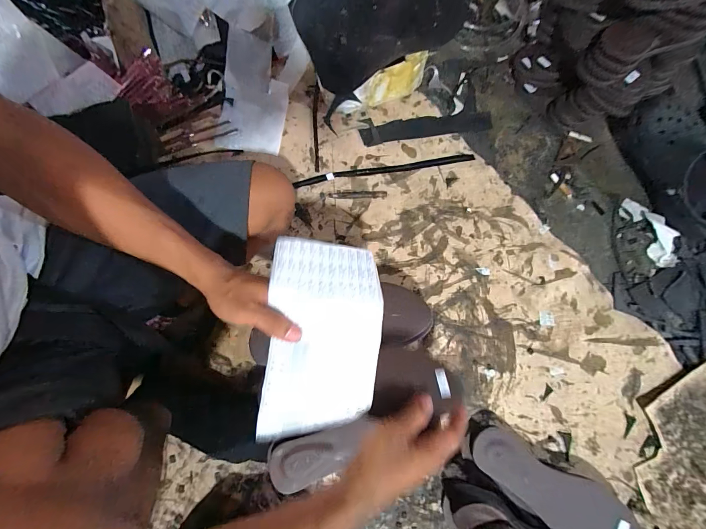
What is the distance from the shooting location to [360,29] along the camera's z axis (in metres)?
0.491

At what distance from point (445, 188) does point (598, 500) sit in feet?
1.725

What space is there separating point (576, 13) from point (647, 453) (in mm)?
708

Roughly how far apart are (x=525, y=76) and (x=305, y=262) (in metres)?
0.580

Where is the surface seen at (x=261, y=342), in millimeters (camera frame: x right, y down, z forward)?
(-147, 125, 504)

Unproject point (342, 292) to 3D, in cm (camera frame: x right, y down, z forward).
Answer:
(-1.1, 3.1, 34.8)

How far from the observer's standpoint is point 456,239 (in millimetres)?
558

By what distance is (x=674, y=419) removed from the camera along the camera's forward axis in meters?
0.491

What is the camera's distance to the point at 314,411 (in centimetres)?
35.6

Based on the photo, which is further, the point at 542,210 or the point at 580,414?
the point at 542,210

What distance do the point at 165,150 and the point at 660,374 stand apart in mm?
918

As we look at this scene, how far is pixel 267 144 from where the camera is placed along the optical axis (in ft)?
1.940

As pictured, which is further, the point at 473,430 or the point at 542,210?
the point at 542,210

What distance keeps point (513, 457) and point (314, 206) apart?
0.511 metres

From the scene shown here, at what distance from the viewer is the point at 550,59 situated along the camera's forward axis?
0.575 metres

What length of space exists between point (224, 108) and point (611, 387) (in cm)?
83.7

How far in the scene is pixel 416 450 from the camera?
0.322 metres

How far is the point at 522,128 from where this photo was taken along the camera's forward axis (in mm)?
601

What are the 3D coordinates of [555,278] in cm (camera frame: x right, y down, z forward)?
(34.8, 2.4, 54.0)

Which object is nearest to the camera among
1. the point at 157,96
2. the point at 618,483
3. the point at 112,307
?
the point at 112,307

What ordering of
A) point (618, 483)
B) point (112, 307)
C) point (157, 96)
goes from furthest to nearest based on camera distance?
point (157, 96)
point (618, 483)
point (112, 307)

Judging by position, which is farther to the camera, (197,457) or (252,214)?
(197,457)

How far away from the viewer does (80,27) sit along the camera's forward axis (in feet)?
1.895
